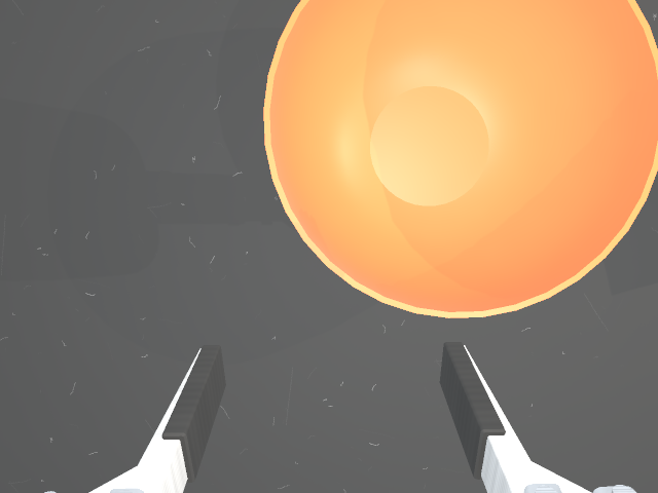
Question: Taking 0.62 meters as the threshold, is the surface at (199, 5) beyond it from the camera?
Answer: Nope.

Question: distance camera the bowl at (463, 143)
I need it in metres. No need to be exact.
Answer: 0.28 meters.

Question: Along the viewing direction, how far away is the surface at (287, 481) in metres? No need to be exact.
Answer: 0.30 meters.

